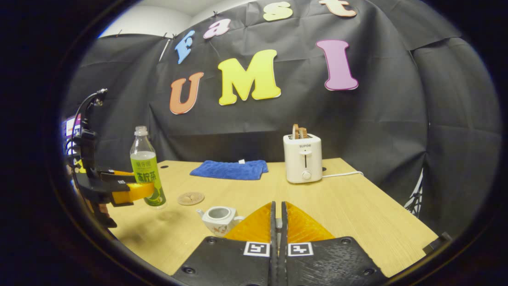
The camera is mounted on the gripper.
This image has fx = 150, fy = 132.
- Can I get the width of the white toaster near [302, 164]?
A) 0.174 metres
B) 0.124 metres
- B)
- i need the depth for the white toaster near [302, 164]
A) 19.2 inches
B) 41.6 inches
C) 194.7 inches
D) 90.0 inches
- A)
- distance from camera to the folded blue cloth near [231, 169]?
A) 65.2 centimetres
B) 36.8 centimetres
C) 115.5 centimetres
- A)
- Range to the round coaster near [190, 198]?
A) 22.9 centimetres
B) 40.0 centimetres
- B)
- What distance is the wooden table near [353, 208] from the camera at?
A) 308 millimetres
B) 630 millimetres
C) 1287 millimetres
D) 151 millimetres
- A)
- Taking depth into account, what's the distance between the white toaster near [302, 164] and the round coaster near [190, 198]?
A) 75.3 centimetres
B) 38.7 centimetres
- B)
